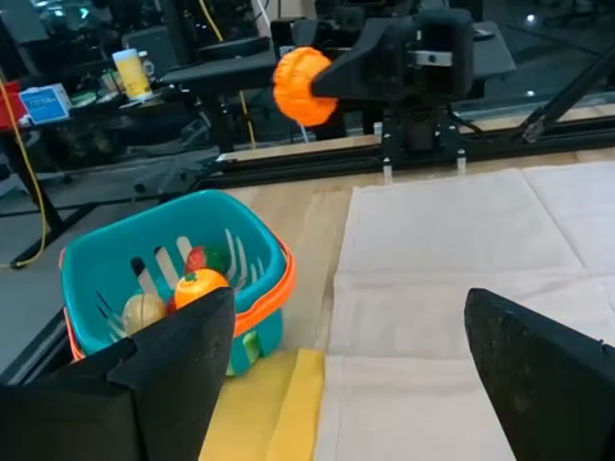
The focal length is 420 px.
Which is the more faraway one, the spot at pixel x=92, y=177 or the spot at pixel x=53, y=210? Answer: the spot at pixel x=92, y=177
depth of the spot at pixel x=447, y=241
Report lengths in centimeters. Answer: 44.9cm
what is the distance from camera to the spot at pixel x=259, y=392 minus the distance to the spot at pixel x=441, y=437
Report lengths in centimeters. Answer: 5.9cm
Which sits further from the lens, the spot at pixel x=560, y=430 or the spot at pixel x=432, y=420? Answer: the spot at pixel x=432, y=420
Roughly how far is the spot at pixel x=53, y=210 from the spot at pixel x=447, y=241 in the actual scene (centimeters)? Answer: 281.4cm
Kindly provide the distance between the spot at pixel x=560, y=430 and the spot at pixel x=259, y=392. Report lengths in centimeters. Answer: 28.4cm
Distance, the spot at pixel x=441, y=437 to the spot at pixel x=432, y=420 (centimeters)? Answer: 1.3cm
